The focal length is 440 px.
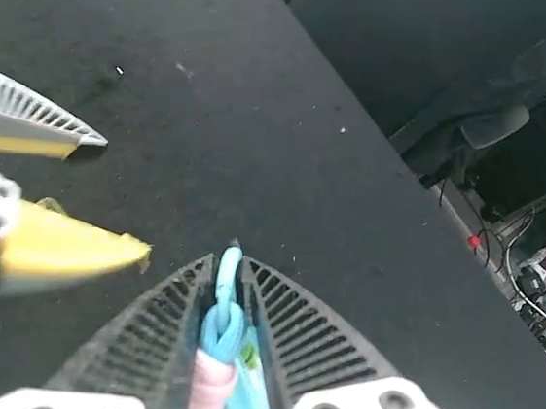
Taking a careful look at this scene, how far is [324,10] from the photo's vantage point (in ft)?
2.345

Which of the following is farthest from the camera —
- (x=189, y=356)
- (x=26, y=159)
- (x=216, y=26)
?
(x=216, y=26)

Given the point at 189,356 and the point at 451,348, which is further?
the point at 451,348

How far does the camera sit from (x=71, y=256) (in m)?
0.144

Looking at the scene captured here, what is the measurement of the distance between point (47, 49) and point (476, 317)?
474 millimetres

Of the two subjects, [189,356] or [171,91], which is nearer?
[189,356]

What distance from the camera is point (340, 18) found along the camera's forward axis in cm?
70.4

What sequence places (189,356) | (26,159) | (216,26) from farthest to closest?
(216,26) → (26,159) → (189,356)

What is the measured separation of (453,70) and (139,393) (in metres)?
0.632

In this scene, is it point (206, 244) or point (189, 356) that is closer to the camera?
point (189, 356)

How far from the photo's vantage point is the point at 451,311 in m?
0.438

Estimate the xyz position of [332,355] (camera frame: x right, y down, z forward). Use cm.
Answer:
(1.2, 3.1, 9.4)

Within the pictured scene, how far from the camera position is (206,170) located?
0.390 metres

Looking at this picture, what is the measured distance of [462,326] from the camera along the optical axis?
0.436m

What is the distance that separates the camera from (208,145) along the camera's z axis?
15.89 inches

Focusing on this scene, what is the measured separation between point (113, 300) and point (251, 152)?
185 millimetres

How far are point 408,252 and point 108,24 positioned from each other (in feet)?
1.208

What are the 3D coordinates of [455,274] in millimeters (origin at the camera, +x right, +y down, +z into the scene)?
(186, 71, 462)

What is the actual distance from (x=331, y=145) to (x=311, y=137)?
0.023 m

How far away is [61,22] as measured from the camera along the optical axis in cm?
39.7

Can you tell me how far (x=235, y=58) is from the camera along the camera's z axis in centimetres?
46.5

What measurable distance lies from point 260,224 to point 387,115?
0.420m

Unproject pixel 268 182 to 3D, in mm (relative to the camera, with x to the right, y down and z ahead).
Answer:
(-5, -21, 414)
